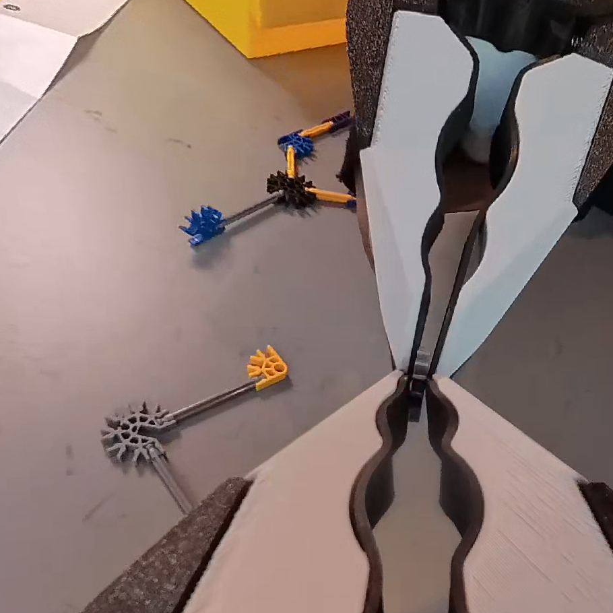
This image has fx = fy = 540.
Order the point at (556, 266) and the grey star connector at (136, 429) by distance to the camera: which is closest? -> the grey star connector at (136, 429)
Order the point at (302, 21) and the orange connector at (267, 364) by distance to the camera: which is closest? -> the orange connector at (267, 364)
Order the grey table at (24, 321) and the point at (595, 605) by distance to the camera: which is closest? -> the point at (595, 605)
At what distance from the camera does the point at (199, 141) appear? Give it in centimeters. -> about 30.5 centimeters
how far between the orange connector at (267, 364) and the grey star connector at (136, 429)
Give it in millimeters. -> about 51 millimeters
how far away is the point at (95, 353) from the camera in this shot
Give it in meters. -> about 0.215 meters
